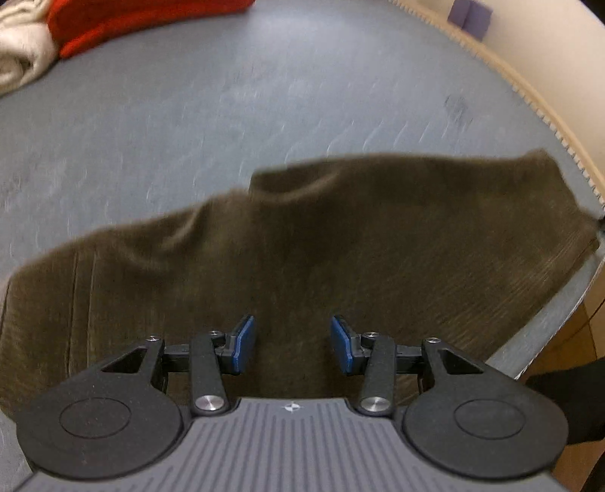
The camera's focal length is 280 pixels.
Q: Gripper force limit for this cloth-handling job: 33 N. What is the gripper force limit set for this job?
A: The gripper force limit is 33 N.
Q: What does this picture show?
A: It shows a gripper with two fingers facing a crumpled brown cloth on a grey surface, with some other folded fabrics behind it.
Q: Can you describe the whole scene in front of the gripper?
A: A long piece of dark olive-brown cloth lies loosely spread across a grey padded surface. Folded red and off-white fabrics sit at the far left corner, and a small purple object is near the top right. The black gripper with blue-tipped fingers is in the foreground.
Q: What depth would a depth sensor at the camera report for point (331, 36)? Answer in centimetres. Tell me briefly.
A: The picture puts point (331, 36) at a depth of 53.8 centimeters.
